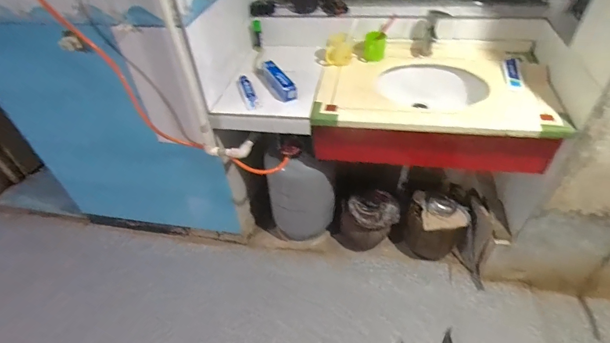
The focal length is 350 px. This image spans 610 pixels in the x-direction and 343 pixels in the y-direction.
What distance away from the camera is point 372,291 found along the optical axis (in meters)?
1.522

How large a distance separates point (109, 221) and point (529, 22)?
7.223 ft

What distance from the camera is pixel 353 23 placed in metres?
1.333

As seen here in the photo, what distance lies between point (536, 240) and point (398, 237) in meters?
0.594

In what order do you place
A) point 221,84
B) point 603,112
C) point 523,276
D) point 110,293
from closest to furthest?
point 603,112
point 221,84
point 523,276
point 110,293

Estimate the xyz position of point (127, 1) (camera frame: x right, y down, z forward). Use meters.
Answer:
(-0.501, -0.481, 0.982)

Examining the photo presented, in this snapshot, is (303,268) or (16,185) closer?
(303,268)

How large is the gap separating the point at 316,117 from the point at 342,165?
38.3cm

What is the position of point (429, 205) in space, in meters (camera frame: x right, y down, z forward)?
(0.533, 0.144, 1.489)

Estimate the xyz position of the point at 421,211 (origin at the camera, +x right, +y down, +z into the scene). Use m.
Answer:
(0.501, 0.173, 1.498)

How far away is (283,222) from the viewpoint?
68.31 inches

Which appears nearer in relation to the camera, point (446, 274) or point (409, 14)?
point (409, 14)

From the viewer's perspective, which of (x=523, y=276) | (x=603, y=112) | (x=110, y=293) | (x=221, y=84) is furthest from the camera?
(x=110, y=293)

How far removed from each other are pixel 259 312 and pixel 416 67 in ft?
4.045

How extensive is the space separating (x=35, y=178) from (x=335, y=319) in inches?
69.93

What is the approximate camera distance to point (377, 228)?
159.2cm

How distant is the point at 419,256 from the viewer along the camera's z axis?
168.0 cm

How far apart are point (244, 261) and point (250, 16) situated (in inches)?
44.68

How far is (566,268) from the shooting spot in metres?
1.410

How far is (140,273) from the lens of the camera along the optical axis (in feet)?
5.809

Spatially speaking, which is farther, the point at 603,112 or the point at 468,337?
the point at 468,337

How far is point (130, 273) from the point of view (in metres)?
1.764

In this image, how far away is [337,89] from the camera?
129.6 centimetres
